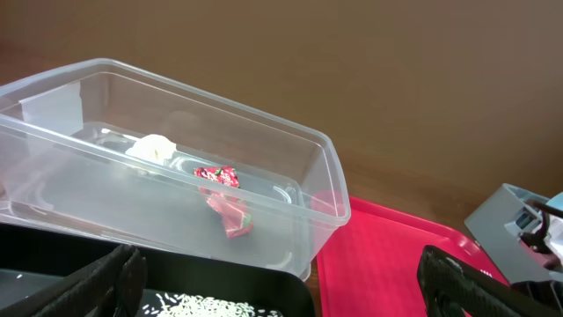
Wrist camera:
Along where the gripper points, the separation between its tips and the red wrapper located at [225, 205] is 0.127 m.
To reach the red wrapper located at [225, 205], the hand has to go left.
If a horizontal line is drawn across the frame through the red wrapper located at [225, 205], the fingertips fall below it.
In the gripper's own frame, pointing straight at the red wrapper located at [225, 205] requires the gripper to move down.
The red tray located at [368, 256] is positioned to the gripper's right.
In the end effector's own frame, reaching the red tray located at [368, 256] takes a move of 0.113 m to the right, 0.206 m down and 0.208 m forward.
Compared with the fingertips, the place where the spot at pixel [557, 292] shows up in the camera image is lower.
